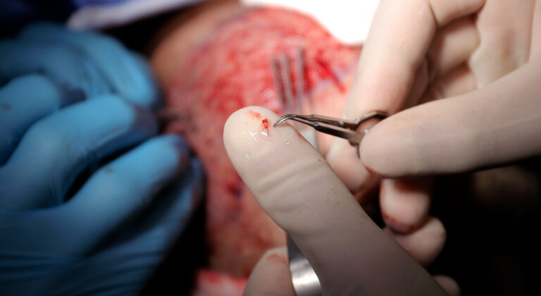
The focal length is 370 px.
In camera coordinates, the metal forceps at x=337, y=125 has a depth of 14 centimeters.
